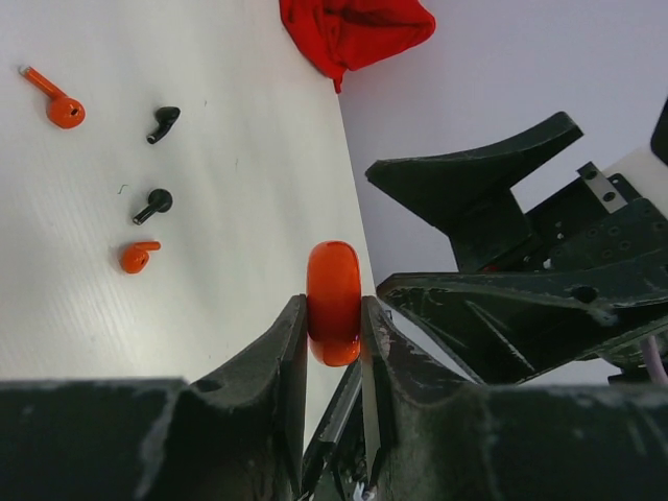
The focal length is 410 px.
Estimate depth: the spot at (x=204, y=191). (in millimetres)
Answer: approx. 323 millimetres
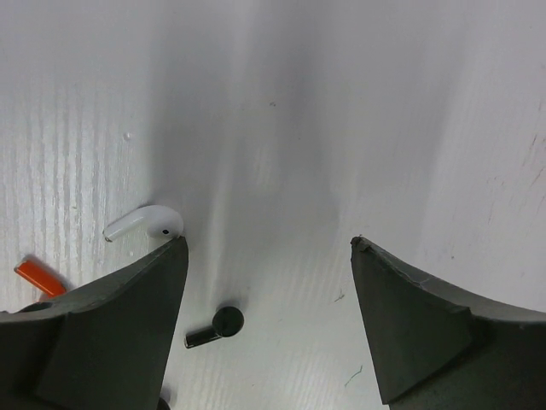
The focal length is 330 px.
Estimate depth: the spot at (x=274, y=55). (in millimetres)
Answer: approx. 138 millimetres
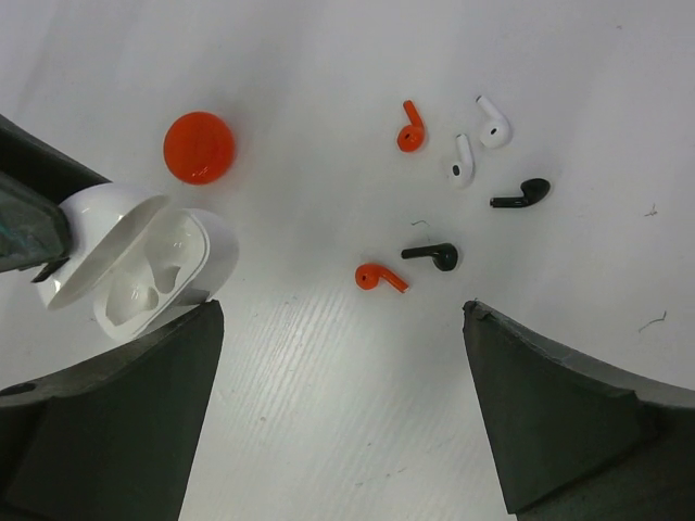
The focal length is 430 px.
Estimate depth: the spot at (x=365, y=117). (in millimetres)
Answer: approx. 269 millimetres
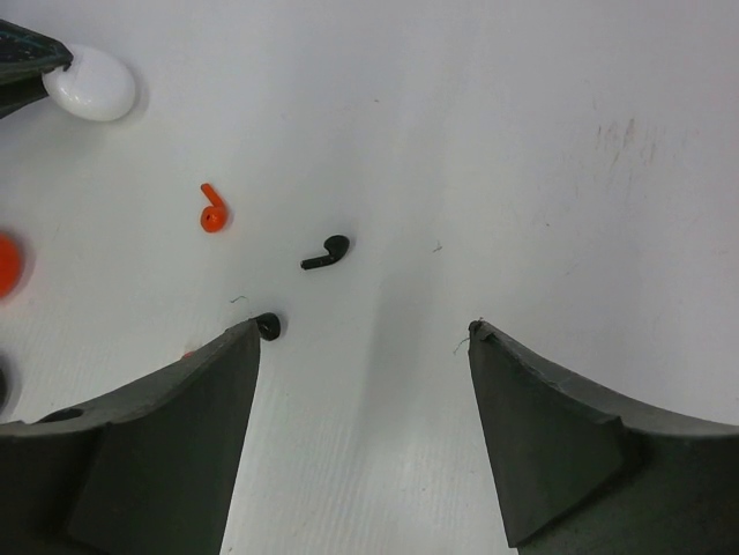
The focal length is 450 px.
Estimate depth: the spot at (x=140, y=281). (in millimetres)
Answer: approx. 270 millimetres
